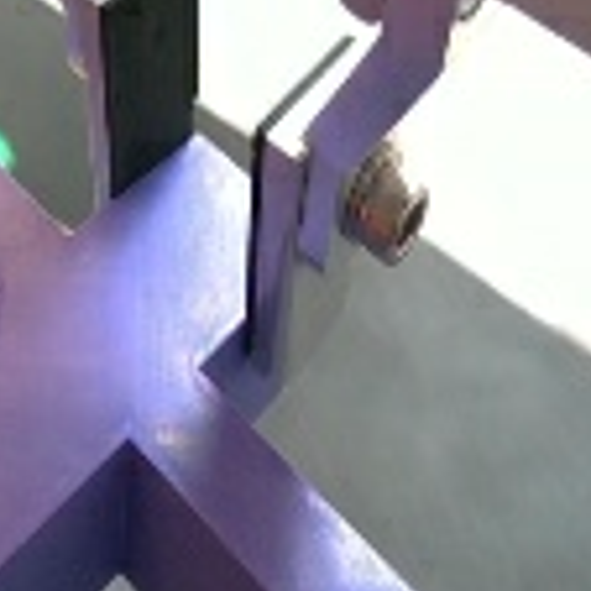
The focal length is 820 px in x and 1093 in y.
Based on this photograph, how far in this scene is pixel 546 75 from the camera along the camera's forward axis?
706 mm

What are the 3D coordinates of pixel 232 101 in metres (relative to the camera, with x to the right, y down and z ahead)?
(-0.052, -0.114, 0.666)

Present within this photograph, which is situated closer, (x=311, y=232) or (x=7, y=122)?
(x=311, y=232)

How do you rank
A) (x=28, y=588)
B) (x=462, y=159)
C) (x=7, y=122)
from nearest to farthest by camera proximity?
(x=28, y=588), (x=7, y=122), (x=462, y=159)

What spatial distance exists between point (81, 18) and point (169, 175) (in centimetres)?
2.8

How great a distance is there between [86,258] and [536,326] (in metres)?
0.343

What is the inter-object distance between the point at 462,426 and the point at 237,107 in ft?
1.106

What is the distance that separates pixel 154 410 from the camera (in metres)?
0.121

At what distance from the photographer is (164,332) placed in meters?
0.130

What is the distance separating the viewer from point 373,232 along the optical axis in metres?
0.125

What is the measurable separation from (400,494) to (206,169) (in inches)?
9.55

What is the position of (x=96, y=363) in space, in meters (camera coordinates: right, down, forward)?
(-0.031, 0.008, 0.124)

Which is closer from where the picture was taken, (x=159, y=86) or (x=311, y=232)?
(x=311, y=232)

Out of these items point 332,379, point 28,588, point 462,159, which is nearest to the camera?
point 28,588

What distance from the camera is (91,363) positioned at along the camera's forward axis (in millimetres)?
124

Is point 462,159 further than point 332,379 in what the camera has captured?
Yes

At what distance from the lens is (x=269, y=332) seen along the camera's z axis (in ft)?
0.438

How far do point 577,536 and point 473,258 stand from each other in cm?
41.4

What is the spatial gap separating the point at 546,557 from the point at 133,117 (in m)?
0.228

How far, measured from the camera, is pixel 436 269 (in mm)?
538

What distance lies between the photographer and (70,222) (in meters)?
0.589

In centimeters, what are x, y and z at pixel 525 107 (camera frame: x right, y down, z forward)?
(18.0, -11.0, 70.7)

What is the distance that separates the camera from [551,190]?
0.722m
